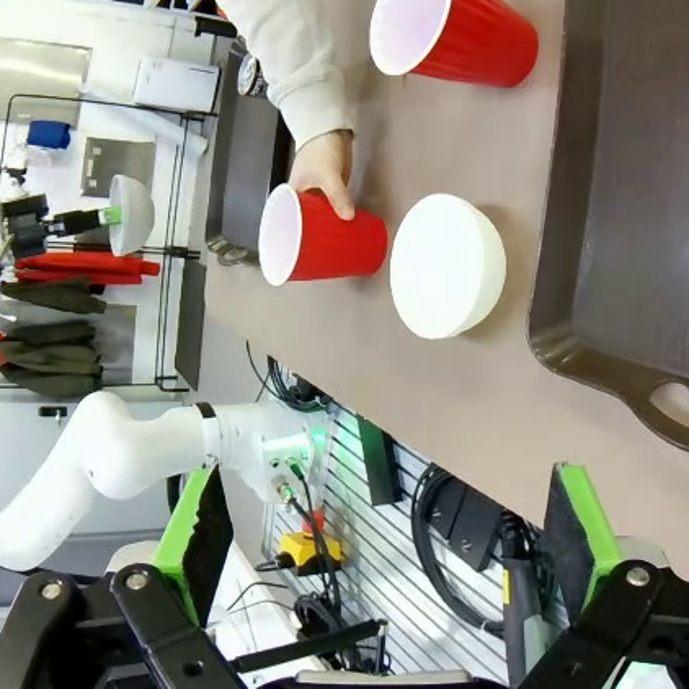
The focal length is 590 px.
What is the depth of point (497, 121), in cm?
46.2
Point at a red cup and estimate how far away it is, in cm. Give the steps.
Pixel: (307, 244)
Opposite edges: (323, 196), (323, 278)
Apparent size = 278 − 196 = 82 px
Actual size ≈ 7.8 cm
Distance = focal length × actual size ÷ apparent size = 590 × 7.8 ÷ 82 = 56.1 cm
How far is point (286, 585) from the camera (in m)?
1.029
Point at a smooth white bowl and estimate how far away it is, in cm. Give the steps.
Pixel: (449, 252)
Opposite edges: (448, 195), (448, 337)
Apparent size = 337 − 195 = 142 px
Actual size ≈ 10.6 cm
Distance = focal length × actual size ÷ apparent size = 590 × 10.6 ÷ 142 = 44.0 cm
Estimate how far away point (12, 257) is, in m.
0.734
